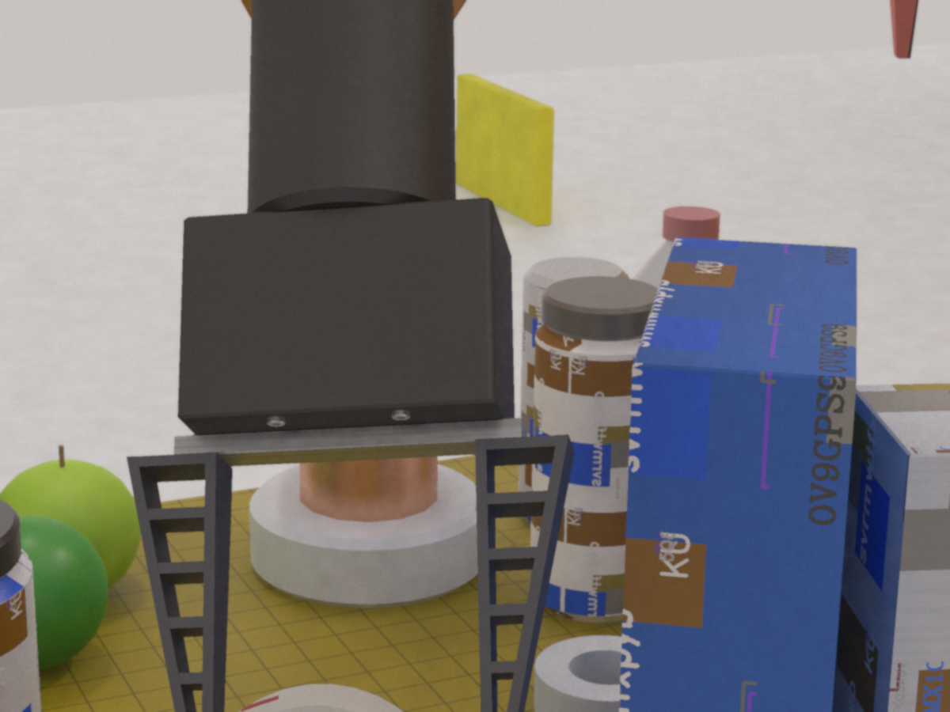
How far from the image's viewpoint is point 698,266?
716 mm

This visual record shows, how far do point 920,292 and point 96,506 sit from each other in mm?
3066

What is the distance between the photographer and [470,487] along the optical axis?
1007 millimetres

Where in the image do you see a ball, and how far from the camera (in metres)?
(63,588), 0.862 metres

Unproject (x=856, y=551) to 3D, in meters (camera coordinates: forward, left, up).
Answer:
(0.737, -0.137, -0.070)

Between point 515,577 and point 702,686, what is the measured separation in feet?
1.162

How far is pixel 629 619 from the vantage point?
638 mm

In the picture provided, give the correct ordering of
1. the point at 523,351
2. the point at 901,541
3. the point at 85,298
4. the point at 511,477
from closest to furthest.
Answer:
the point at 901,541 → the point at 523,351 → the point at 511,477 → the point at 85,298

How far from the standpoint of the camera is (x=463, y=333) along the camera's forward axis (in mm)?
546

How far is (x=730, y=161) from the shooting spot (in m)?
4.849

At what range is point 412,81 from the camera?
57.3 cm

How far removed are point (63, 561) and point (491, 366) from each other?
37.9 cm

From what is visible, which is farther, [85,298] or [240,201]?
[240,201]

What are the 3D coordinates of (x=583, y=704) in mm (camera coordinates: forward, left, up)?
(834, -44, -142)

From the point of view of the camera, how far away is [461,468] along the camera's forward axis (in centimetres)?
112.7

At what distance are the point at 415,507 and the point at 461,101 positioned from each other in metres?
3.591

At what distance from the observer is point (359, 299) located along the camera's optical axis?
55.3 cm

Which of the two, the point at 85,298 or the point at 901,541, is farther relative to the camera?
the point at 85,298
